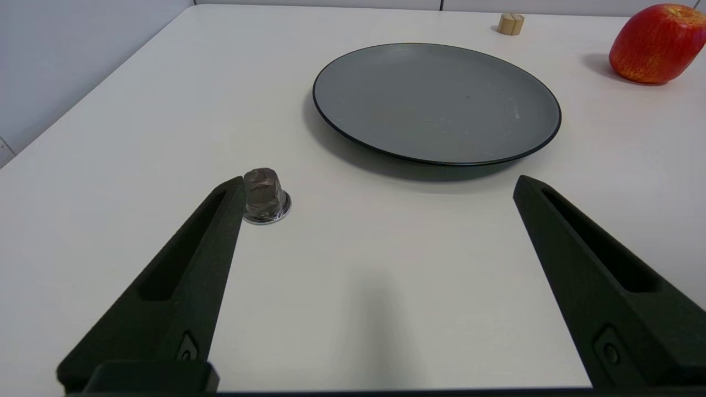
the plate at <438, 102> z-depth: 348 mm
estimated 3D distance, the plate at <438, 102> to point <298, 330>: 257 mm
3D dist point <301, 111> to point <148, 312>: 298 mm
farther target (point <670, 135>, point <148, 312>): point <670, 135>
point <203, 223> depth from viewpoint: 97 mm
